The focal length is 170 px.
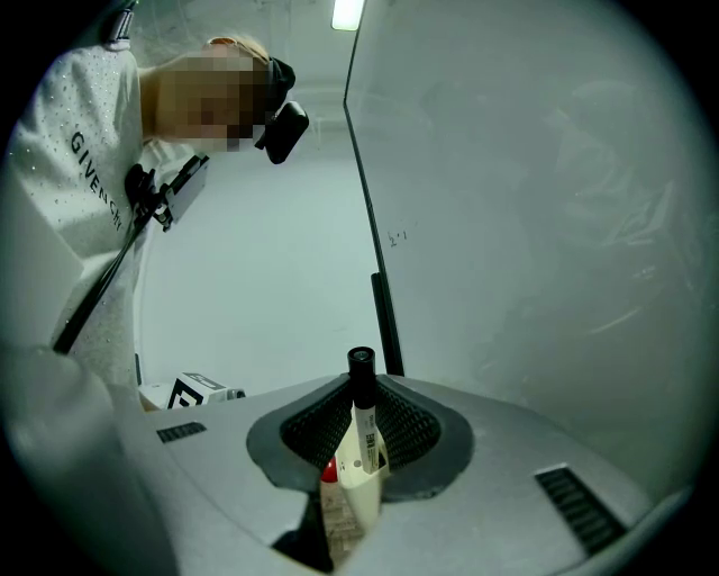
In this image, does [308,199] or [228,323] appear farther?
[308,199]

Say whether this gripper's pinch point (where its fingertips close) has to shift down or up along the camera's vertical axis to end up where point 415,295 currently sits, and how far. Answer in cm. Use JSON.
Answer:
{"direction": "up", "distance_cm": 4.3}

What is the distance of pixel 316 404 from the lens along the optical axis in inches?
2.81

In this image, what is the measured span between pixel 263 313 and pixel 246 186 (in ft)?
4.530

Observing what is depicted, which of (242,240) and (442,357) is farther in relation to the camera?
(242,240)

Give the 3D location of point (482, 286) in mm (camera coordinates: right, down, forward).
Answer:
(83, 0, 101)

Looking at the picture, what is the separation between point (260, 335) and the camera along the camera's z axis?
1.224 m

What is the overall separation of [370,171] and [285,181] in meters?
1.745

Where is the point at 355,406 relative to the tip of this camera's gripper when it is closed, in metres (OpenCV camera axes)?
(0.004, 0.029, -0.005)

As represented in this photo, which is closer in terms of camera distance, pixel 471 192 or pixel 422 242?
pixel 471 192

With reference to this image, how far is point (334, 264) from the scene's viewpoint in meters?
1.428

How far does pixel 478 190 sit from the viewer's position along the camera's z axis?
91 mm

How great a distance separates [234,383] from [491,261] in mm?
1740

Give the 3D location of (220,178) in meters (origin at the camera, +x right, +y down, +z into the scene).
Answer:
(-1.627, -1.259, 1.442)

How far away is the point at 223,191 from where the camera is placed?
1413 millimetres

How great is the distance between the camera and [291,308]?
1.305m

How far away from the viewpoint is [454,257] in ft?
0.406

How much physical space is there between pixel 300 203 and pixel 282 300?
95.0cm

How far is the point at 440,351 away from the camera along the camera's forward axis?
149 mm

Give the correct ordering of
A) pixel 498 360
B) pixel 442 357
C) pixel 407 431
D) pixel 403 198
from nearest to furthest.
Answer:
pixel 407 431 < pixel 498 360 < pixel 442 357 < pixel 403 198

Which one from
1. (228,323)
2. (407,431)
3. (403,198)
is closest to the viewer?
(407,431)

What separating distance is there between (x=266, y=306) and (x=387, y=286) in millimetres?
1306

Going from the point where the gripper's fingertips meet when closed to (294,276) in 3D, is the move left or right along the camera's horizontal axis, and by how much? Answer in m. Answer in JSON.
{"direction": "left", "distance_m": 0.539}

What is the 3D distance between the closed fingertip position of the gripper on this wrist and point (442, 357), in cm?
9.5

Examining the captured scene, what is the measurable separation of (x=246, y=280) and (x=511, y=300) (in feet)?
5.269

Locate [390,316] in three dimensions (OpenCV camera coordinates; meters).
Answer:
(0.046, 0.046, 0.254)

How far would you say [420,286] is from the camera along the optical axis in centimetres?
17.4
